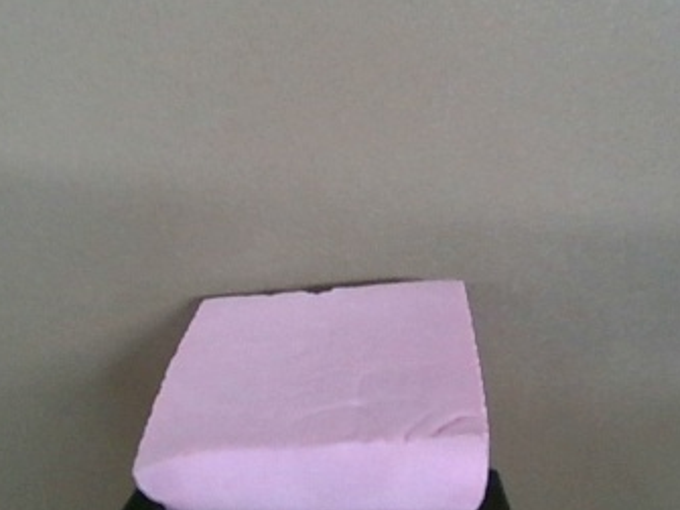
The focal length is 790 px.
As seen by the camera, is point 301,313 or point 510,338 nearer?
point 301,313

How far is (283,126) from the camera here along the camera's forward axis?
0.618ft

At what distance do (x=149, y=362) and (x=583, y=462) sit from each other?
0.402ft

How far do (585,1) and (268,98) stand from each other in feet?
0.260

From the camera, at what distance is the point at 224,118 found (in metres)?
0.187

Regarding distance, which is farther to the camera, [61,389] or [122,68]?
[61,389]

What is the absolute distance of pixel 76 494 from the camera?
0.697 ft

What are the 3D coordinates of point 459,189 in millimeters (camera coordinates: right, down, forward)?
(30, -16, 196)

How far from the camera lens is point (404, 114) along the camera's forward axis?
0.621 ft

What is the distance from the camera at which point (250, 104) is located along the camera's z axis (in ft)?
0.611

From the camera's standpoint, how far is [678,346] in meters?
0.212

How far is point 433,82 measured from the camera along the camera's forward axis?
0.188m

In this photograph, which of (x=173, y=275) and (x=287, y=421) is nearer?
(x=287, y=421)

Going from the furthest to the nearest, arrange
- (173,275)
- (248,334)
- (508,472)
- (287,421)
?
1. (508,472)
2. (173,275)
3. (248,334)
4. (287,421)

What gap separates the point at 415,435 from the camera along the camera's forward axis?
0.136 meters

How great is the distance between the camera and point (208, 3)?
179 millimetres

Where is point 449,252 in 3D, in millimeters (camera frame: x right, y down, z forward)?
(28, -1, 200)

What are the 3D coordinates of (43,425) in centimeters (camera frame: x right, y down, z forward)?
(-7.6, 4.4, 20.6)

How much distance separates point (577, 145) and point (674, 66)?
31mm

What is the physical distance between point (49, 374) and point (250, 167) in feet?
0.242

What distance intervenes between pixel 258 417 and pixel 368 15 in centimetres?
9.6

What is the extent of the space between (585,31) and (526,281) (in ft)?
0.211

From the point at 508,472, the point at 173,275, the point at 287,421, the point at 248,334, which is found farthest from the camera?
the point at 508,472
